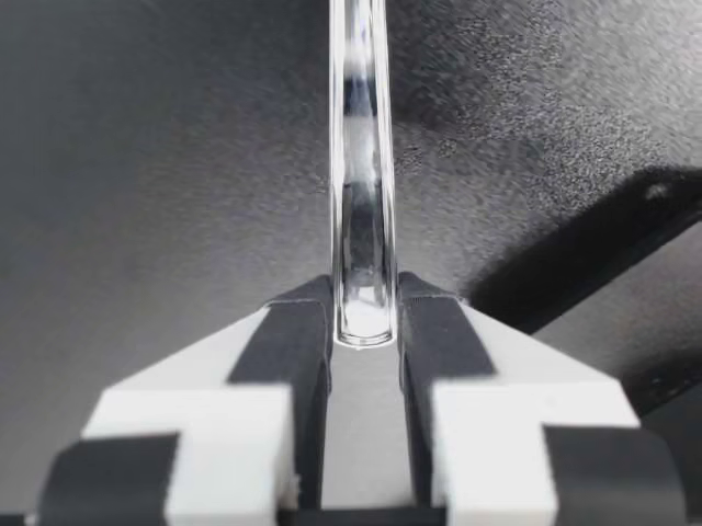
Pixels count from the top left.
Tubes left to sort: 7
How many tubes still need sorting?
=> There are 7 tubes left to sort.
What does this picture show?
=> It shows a close-up of a gripper with white and dark grey fingers on either side of the end of a clear, shiny tube, against a dark grey background.
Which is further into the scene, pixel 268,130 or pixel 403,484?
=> Pixel 403,484 is further.
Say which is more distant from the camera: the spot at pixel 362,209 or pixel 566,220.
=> Pixel 566,220 is deeper.
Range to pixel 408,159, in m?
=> Maybe 0.192 meters.
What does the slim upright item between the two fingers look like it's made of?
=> It looks like clear glass or a clear, shiny plastic.
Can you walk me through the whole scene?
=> Two white and dark grey gripper fingers come in from the bottom of the view, with the rounded end of a clear, tube-like object between them. Behind it is a dark grey, textured surface that catches some light at the upper right. A black, elongated shape sits on the right side.
